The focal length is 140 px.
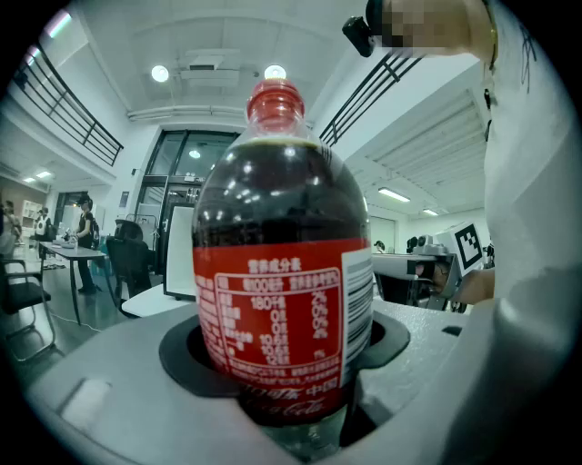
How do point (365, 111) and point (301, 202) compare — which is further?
point (365, 111)

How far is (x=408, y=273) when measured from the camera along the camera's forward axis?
15.9 cm

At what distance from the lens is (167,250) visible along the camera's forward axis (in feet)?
1.73

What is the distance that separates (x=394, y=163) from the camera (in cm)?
208.6

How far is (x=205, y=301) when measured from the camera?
0.05m

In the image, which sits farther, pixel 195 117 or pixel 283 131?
pixel 195 117

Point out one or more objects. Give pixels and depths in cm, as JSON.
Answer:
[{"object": "bottle", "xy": [282, 272], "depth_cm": 4.2}]

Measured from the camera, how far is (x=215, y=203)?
0.05m

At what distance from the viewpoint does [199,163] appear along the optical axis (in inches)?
124.32

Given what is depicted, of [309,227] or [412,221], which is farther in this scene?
[412,221]

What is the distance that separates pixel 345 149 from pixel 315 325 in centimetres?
264.6

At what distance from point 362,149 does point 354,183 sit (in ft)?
7.58

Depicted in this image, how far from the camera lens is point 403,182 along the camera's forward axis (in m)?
2.63

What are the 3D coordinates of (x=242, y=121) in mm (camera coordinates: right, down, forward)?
(-1346, -3059, 3097)

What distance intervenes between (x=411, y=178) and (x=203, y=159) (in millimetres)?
5311

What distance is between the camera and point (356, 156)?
1.95 metres

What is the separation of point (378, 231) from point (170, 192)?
6974 millimetres

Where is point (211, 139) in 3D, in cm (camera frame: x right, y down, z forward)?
(-233.9, -271.0, 327.2)
